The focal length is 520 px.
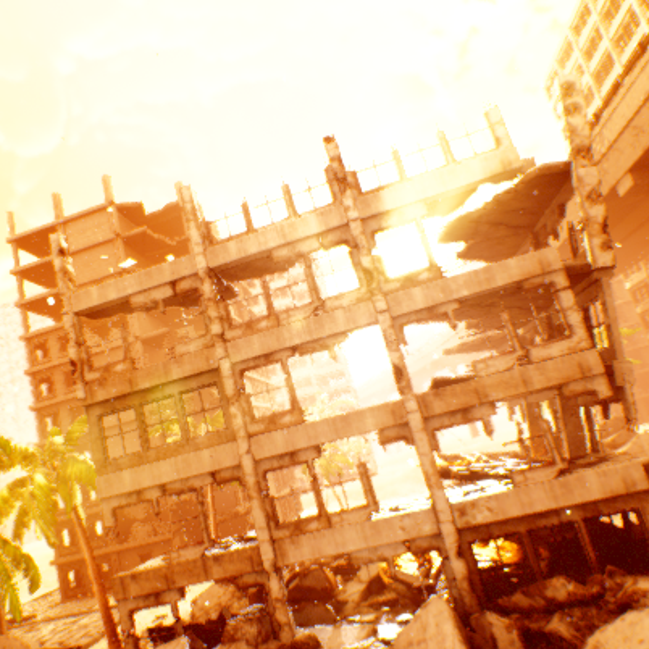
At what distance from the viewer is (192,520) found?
41.4 m

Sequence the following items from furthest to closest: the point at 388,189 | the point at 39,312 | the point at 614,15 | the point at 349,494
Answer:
the point at 349,494
the point at 614,15
the point at 39,312
the point at 388,189

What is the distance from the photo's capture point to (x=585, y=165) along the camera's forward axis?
51.9 ft

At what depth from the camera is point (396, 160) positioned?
16.5 m

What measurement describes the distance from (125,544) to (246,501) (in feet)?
32.4

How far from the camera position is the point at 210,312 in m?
16.0

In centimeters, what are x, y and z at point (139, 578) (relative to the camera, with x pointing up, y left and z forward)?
(-764, 559, 1477)

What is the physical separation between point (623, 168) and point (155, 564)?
28.2 m

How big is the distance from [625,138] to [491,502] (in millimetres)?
21082

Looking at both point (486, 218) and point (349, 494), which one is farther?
point (349, 494)

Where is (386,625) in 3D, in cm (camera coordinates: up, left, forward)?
(-858, -169, 1472)

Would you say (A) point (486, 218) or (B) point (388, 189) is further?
(A) point (486, 218)

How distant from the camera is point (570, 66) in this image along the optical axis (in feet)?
199

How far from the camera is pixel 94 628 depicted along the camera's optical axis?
24982 millimetres

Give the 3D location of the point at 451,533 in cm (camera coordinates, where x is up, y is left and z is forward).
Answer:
(-556, -327, 1399)

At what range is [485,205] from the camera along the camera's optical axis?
18474mm

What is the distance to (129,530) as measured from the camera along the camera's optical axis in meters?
40.5

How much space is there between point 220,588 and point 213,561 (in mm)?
7700

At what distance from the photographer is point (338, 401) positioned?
66683 mm

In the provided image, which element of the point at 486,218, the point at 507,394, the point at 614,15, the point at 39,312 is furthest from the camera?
the point at 614,15

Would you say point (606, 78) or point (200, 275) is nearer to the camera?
point (200, 275)

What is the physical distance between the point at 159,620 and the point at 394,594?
11.8m

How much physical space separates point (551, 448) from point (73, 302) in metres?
15.3
